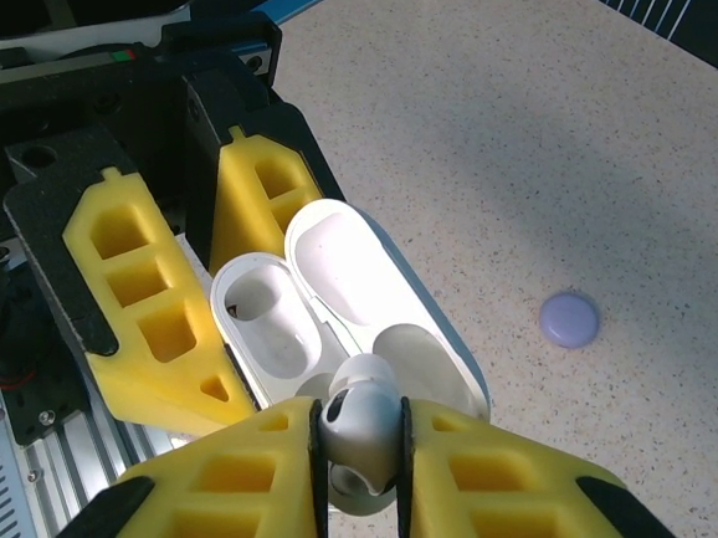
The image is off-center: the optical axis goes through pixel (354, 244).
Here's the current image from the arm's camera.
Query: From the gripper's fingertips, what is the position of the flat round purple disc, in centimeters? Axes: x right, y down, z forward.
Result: (18.7, 3.0, 32.9)
